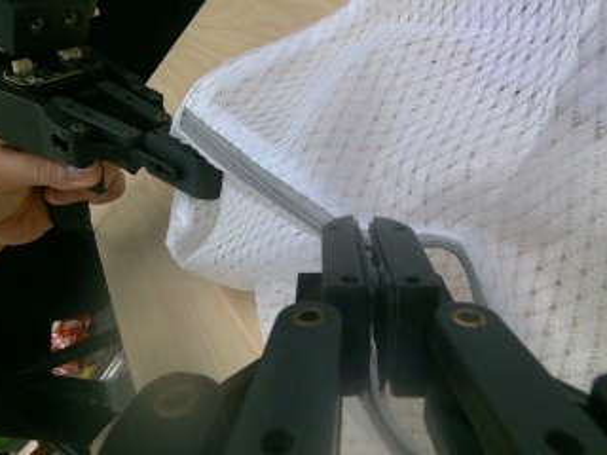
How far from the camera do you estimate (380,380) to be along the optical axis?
8.4 centimetres

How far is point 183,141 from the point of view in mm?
182

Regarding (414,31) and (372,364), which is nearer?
(372,364)

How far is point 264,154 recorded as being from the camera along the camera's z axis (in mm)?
162

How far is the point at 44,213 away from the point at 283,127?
0.17 m

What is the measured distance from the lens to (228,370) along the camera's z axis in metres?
0.22

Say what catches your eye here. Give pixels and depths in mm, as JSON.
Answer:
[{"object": "zipper", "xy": [258, 186], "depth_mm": 163}]

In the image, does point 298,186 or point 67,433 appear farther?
point 67,433

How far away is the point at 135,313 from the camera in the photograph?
1.001ft

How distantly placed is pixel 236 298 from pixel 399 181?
123 millimetres

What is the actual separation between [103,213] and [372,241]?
1.256 feet

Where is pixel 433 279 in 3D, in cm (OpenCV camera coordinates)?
(2.4, 1.0, 7.5)

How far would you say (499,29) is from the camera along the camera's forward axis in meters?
0.17

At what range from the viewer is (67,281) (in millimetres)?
1419

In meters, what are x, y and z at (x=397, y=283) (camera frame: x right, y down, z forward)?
(0.017, 0.010, 0.074)

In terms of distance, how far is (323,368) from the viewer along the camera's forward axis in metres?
0.06

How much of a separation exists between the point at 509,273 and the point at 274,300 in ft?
0.32

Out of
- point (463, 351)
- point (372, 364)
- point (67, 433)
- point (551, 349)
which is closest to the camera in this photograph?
point (463, 351)
